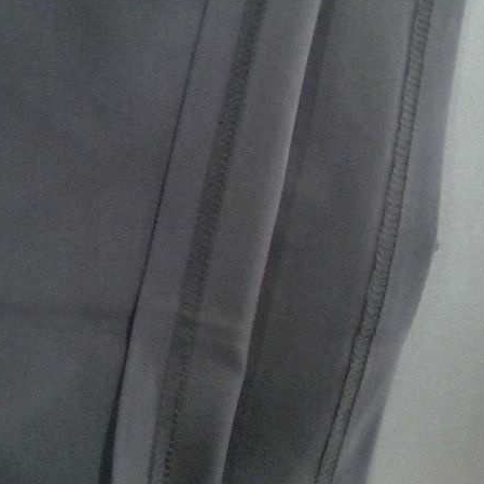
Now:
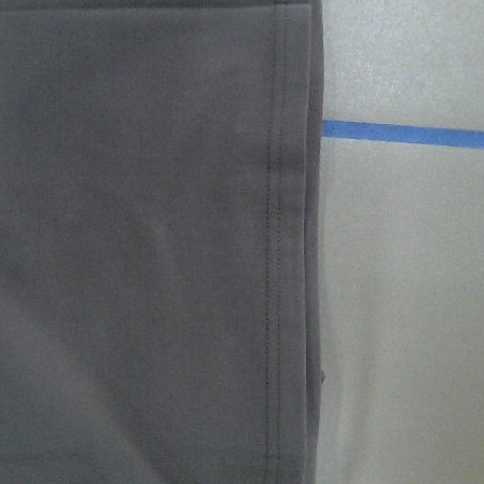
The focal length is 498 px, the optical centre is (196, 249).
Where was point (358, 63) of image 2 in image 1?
out of view
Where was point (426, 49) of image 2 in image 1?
out of view
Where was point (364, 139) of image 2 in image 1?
out of view
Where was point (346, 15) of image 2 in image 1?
out of view
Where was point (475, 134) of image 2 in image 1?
out of view
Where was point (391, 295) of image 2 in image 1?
out of view
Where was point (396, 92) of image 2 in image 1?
out of view
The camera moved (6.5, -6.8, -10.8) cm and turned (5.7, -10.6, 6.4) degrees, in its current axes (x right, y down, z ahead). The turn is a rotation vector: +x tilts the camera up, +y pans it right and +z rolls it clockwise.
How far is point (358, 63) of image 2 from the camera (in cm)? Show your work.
In image 1: out of view, so can't triangulate
Depth by eye ≈ 28.7 cm
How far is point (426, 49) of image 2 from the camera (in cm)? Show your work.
In image 1: out of view, so can't triangulate
Depth by eye ≈ 28.6 cm
